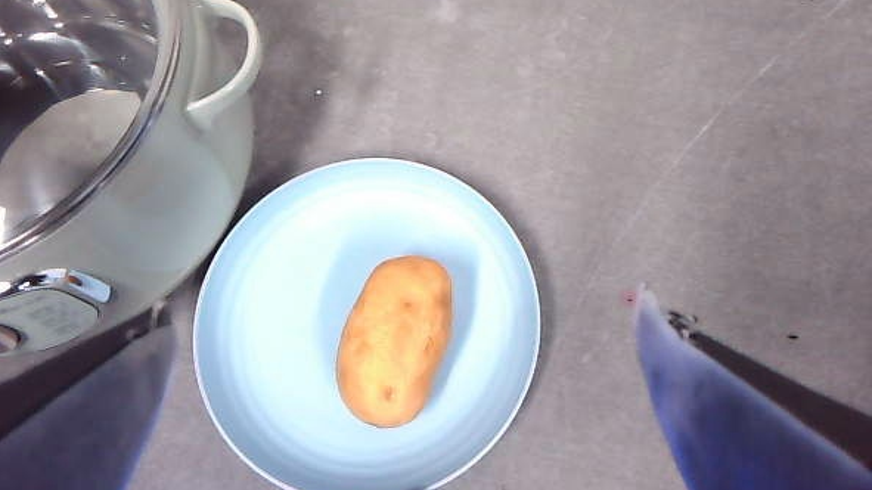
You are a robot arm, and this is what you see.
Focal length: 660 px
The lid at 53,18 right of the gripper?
No
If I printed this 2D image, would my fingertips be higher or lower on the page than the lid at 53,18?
Lower
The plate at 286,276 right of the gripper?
No
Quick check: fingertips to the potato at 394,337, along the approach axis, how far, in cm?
18.0cm
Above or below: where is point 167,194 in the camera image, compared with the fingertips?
Above
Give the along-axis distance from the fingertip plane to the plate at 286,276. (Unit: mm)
255mm
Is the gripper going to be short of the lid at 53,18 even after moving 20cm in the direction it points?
Yes
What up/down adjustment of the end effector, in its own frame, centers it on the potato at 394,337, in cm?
12.2cm down
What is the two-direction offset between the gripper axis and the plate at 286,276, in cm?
7.8cm left and 12.7cm down
